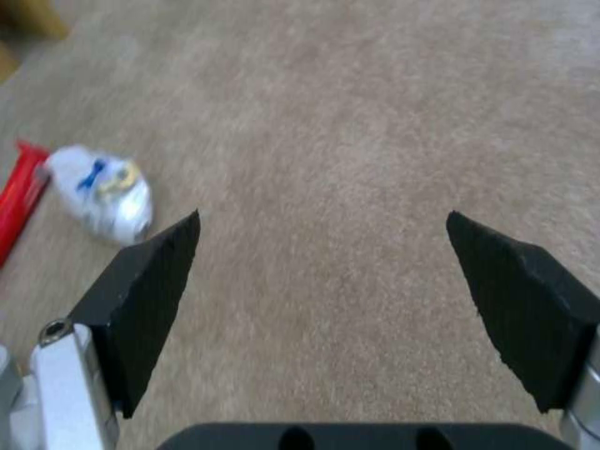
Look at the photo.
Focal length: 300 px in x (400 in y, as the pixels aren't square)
Are the camera and the white wrapper less than 87 cm apart? Answer: yes
In this image, is point (214, 354) over 50 cm away from the camera? Answer: no
